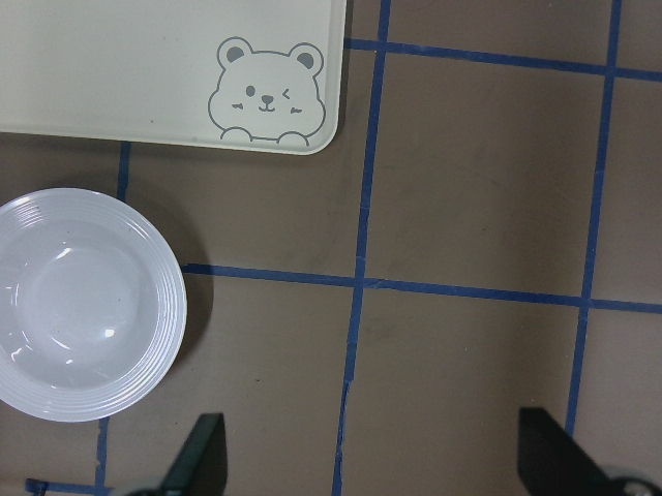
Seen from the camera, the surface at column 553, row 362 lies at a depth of 0.504 meters.
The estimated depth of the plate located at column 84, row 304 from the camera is 0.480 meters.
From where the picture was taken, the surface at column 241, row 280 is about 0.490 meters away.
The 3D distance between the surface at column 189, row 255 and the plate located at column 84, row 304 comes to 0.114 meters.
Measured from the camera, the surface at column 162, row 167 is 0.481 meters away.
